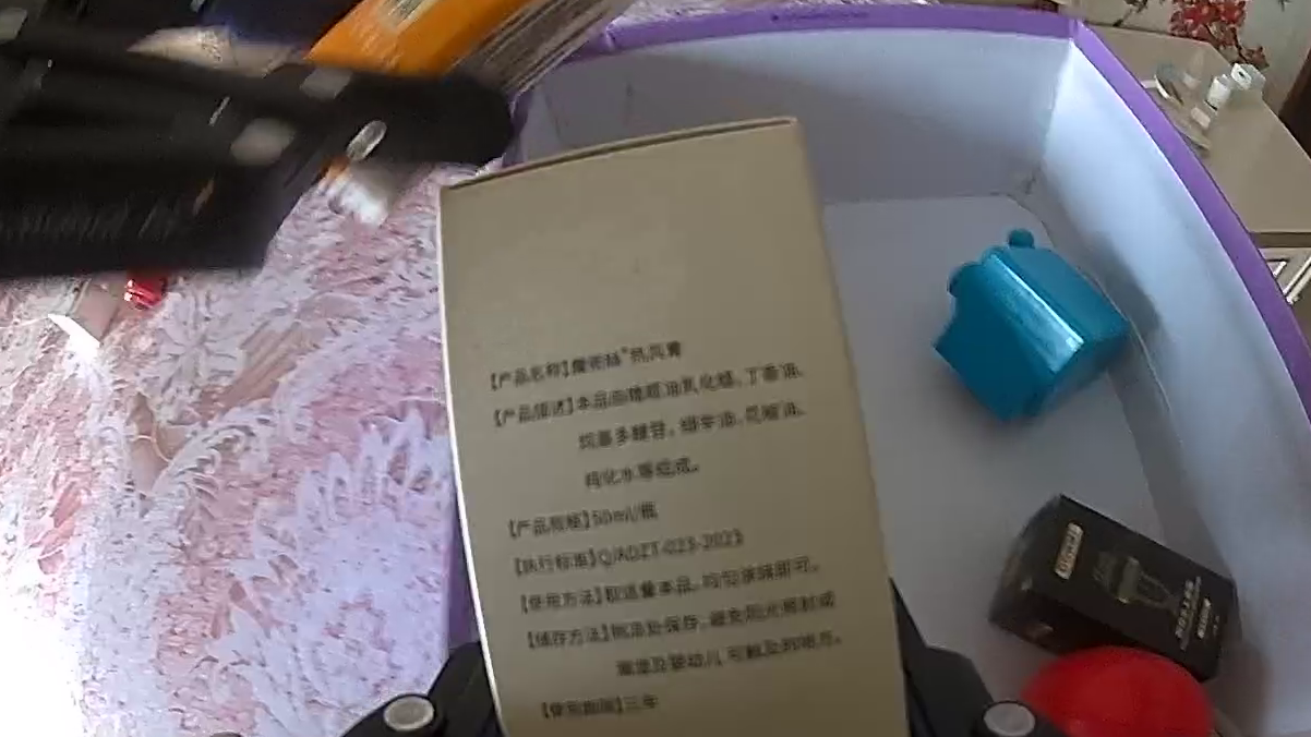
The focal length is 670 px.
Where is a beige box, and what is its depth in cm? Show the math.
Position in the image: (681, 581)
Edge pixels: (467, 543), (871, 476)
Apparent size = √((871 - 467)² + (543 - 476)²) = 410 px
Real size ≈ 5.0 cm
Distance = focal length · real size / apparent size = 670 · 5.0 / 410 = 8.2 cm
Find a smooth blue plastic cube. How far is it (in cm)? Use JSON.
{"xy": [1032, 330], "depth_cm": 23.1}
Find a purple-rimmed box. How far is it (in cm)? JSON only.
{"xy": [953, 129], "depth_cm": 27.3}
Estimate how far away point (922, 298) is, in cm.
28.8
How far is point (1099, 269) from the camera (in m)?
0.266
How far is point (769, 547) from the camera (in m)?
0.079
